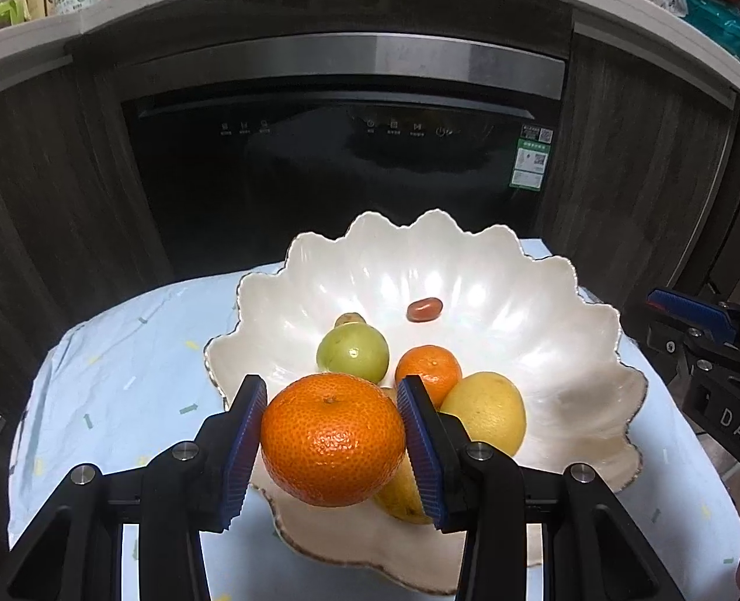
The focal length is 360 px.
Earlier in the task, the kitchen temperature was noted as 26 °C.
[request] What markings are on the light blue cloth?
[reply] It has small scattered dashes in colours such as green and yellow.
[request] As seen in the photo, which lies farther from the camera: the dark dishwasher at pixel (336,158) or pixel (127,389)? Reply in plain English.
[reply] The dark dishwasher at pixel (336,158).
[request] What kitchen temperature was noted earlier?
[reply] 26 °C
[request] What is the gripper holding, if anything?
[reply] It is holding an orange citrus fruit that looks like a mandarin.
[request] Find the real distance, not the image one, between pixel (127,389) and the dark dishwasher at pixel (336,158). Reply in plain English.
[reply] Roughly 34.9cm in a straight line.
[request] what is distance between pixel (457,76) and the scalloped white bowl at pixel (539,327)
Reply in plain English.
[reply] Approximately 27.7cm.
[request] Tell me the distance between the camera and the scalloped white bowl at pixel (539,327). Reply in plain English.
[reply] Approximately 27.6cm.
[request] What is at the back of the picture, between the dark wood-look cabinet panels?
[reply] It is a black built-in kitchen appliance with a metallic strip along its top.
